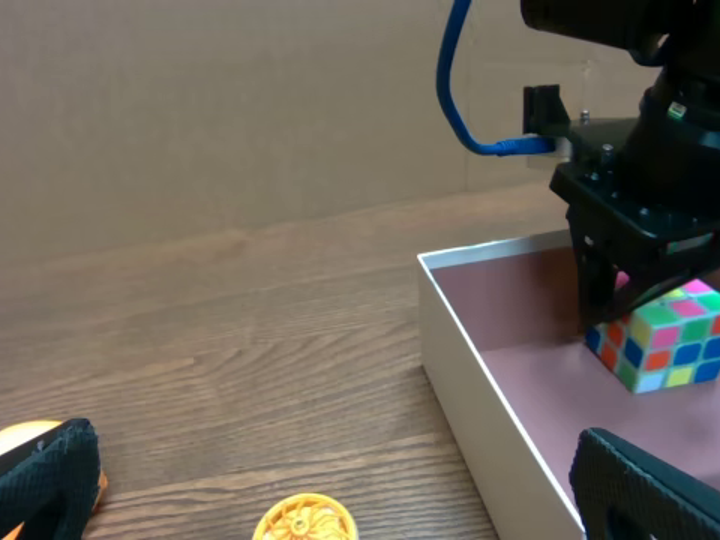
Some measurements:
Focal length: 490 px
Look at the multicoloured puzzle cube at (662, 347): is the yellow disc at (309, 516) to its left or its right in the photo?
left
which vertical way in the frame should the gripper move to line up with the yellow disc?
down
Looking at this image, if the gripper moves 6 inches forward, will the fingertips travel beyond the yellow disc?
Yes
